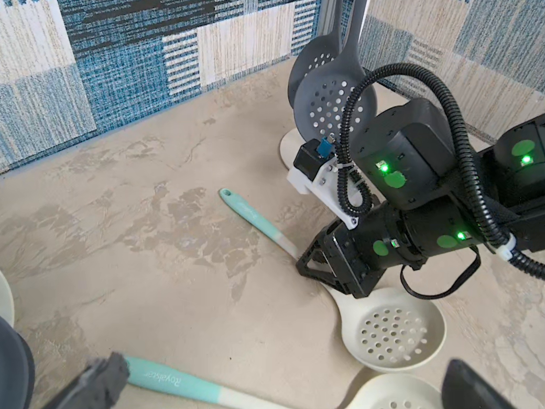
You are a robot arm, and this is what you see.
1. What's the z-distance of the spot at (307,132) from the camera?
Seen from the camera, the spot at (307,132) lies at a depth of 450 millimetres.
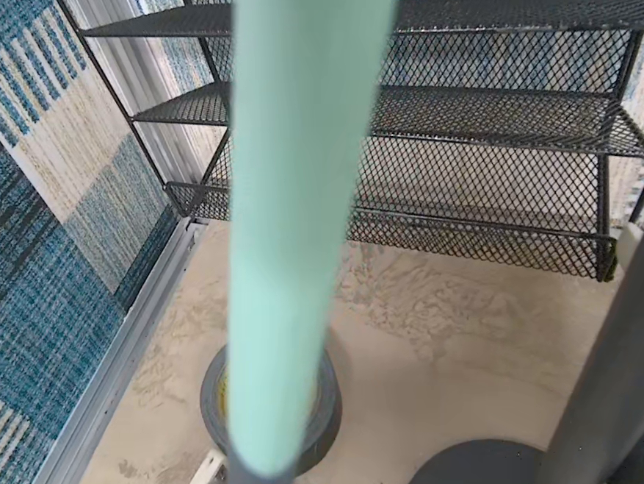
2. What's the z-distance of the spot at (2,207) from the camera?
Seen from the camera, the spot at (2,207) lies at a depth of 376 millimetres.
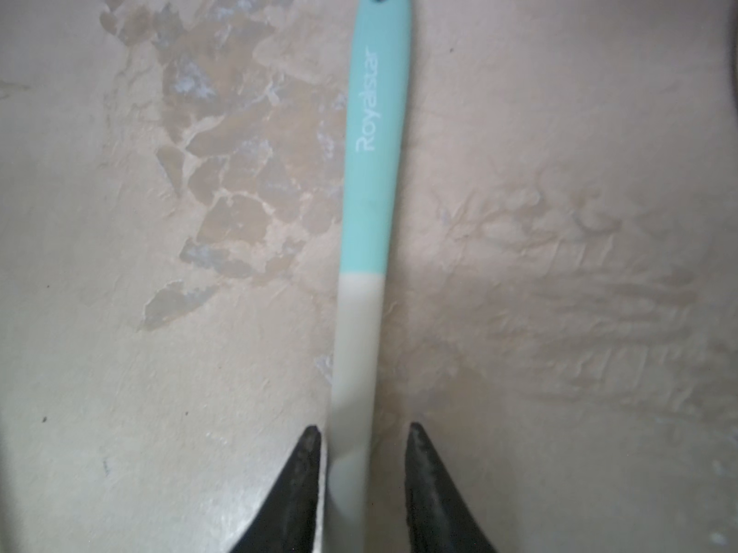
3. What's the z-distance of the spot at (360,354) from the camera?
Seen from the camera, the spot at (360,354) lies at a depth of 99 millimetres.
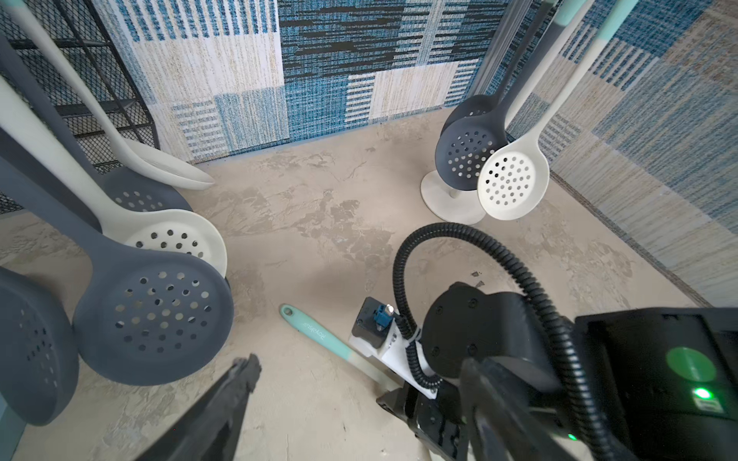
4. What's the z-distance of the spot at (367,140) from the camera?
Seen from the camera, the spot at (367,140) lies at a depth of 605 millimetres.
